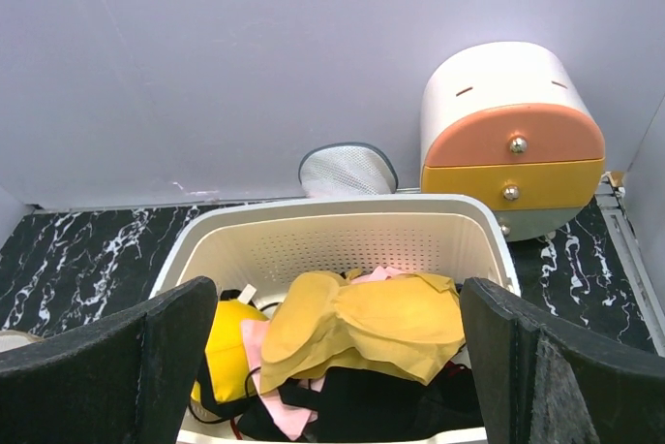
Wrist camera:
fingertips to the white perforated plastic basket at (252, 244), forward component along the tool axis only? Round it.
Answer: 10 in
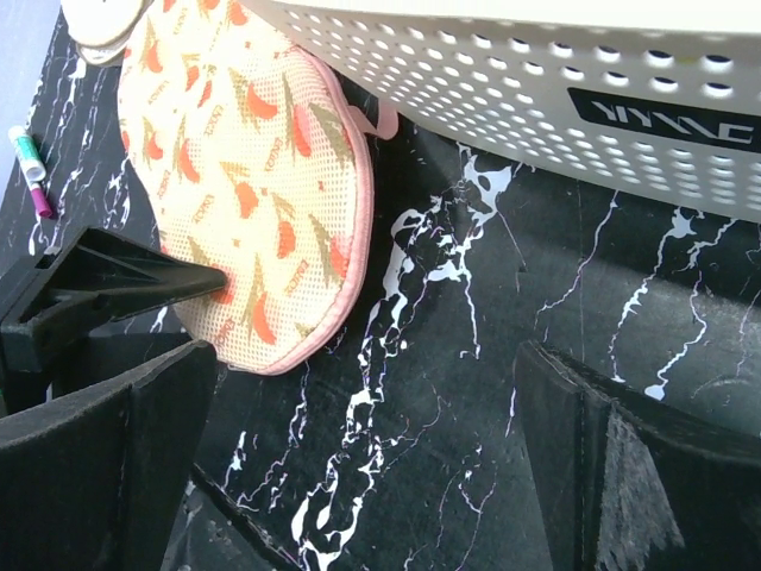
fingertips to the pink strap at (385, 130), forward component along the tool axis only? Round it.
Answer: 7 in
